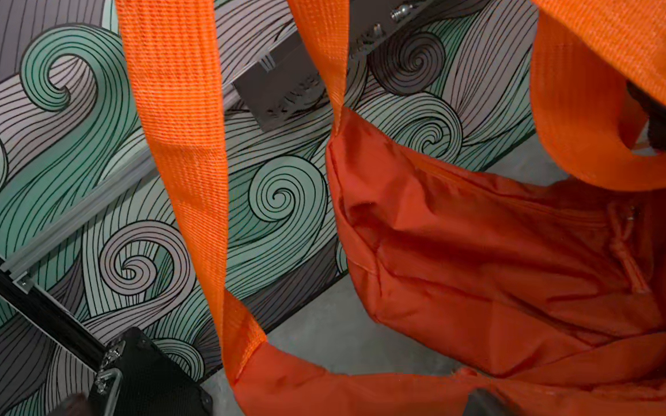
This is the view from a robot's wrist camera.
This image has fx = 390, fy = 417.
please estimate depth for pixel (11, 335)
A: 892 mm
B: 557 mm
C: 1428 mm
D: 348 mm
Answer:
B: 557 mm
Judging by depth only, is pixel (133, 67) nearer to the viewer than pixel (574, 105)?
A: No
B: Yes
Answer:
B: Yes
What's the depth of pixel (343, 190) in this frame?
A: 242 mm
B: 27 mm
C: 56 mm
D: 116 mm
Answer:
A: 242 mm
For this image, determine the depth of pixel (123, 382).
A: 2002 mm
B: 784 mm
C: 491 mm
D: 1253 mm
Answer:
C: 491 mm
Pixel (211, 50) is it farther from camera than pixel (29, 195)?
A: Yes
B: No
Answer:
B: No
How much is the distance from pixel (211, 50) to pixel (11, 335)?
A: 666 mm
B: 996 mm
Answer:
A: 666 mm
